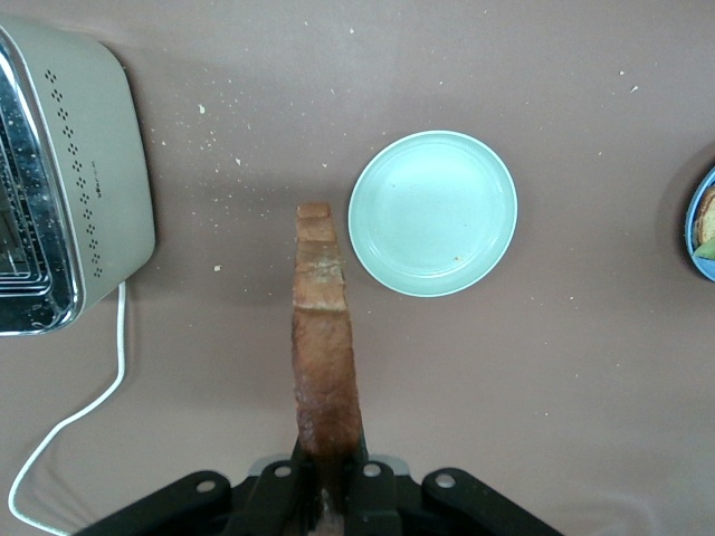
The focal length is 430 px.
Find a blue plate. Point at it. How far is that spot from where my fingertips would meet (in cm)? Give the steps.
Where the fingertips would meet: at (334, 436), depth ≈ 16.4 cm
Blue plate: at (432, 201), depth ≈ 51.4 cm
Forward = object depth − fingertip depth = 51.4 − 16.4 = 35.0 cm
Right of the fingertips ≈ 9.5 cm
Down from the fingertips ≈ -14.7 cm
Distance = √(forward² + right² + down²) = √(35.0² + 9.5² + (-14.7)²) = 39.1 cm
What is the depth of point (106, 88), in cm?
39.6
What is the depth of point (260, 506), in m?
0.098
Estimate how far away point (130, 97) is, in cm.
44.3
